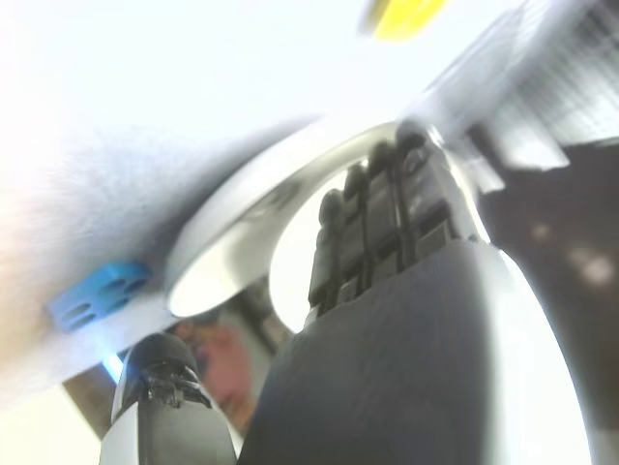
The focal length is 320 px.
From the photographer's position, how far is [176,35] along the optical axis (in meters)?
0.084

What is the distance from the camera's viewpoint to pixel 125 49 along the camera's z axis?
0.077 metres

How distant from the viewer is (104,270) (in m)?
0.149

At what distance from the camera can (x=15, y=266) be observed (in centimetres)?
10.8

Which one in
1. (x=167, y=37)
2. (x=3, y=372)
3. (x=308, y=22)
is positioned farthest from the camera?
(x=3, y=372)

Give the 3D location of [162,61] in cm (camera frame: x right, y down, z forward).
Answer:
(-4.7, -5.1, 8.7)

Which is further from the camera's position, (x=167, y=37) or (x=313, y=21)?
(x=313, y=21)

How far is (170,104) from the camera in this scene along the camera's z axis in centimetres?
10.0

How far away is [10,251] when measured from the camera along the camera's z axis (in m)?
0.101

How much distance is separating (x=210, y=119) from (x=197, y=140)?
10 mm

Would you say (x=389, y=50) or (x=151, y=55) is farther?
(x=389, y=50)

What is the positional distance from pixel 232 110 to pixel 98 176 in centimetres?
5.2

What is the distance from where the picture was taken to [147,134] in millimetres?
104

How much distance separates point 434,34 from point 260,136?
0.132 meters

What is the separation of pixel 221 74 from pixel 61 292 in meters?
0.119

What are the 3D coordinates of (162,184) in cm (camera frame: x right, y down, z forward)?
(-6.8, -2.6, 12.9)

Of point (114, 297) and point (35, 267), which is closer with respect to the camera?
point (35, 267)

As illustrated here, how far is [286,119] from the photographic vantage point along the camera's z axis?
0.511 feet

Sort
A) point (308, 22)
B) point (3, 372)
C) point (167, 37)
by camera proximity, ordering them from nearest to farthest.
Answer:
point (167, 37) → point (308, 22) → point (3, 372)

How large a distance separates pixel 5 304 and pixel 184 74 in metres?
0.112

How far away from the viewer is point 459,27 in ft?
0.699

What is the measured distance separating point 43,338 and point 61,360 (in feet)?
0.179

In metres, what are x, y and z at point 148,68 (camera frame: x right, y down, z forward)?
(-0.050, -0.049, 0.086)
